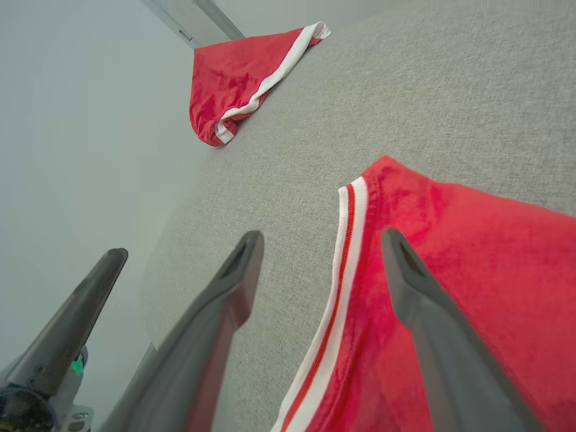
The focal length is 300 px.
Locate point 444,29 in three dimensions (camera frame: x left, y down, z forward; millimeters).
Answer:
(-133, -160, 238)

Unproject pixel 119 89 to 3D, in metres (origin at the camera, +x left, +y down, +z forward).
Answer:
(0.435, -0.328, 0.785)

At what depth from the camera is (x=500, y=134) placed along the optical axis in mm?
158

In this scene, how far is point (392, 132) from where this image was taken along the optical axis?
0.218 meters

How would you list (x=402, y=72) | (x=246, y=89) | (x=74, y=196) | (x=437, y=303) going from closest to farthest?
(x=437, y=303) < (x=402, y=72) < (x=246, y=89) < (x=74, y=196)

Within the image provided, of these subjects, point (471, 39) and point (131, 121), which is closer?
point (471, 39)

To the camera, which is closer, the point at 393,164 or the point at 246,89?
the point at 393,164

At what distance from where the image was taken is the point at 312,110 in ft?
1.046

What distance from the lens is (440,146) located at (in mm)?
183

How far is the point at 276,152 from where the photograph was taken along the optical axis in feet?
1.085

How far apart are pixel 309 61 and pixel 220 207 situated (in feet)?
0.766

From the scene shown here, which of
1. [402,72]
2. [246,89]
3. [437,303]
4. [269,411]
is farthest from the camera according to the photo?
[246,89]

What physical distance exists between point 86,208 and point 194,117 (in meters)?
0.498

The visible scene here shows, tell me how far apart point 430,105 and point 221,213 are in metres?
0.252

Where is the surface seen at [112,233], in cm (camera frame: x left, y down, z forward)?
(47.1, 4.8, 82.7)

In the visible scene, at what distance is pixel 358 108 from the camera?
262 millimetres

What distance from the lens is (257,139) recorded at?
1.259 ft

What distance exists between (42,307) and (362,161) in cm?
83.4

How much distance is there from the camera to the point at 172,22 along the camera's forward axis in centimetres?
83.5

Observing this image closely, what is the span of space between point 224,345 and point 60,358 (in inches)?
5.82

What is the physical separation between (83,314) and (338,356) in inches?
5.71

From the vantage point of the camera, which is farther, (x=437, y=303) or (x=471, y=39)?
(x=471, y=39)

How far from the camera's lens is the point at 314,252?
0.223 m
